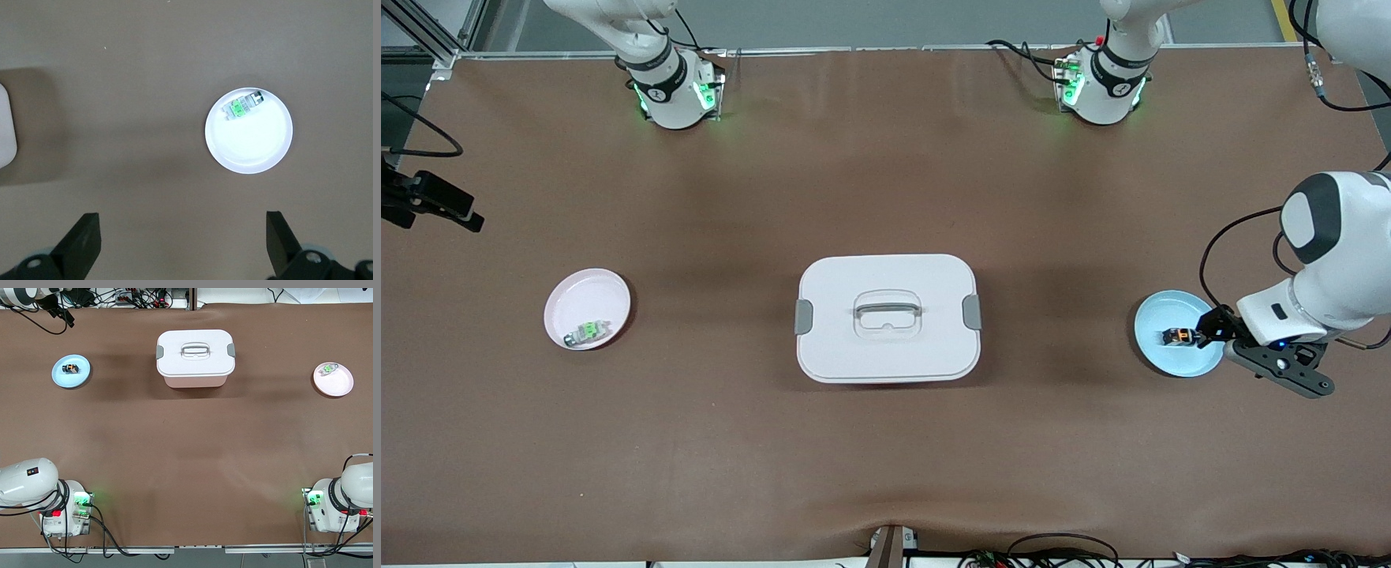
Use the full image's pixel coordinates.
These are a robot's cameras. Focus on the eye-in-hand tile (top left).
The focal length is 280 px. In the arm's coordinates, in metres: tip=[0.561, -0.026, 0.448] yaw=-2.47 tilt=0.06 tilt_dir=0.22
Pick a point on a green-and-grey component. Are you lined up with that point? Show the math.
Green-and-grey component: pixel (243, 106)
Going straight down, the gripper lands at: (205, 124)
Gap right in the picture ≈ 0.077 m
Gap up in the picture ≈ 0.037 m
Picture right, in the arm's axes = (cos(yaw), sin(yaw)) = (cos(-2.47), sin(-2.47)) = (-0.783, -0.622)
Picture up, in the arm's axes = (-sin(yaw), cos(yaw)) = (0.622, -0.783)
Move = gap right * picture right + gap up * picture up = 0.077 * (-0.783, -0.622) + 0.037 * (0.622, -0.783) = (-0.037, -0.077) m
Goal = tip + move = (0.561, -0.026) + (-0.037, -0.077) = (0.524, -0.103) m
Length of the move = sqrt((-0.037)^2 + (-0.077)^2) = 0.085 m
Lined up (within 0.02 m)? 0.085 >= 0.02, so no
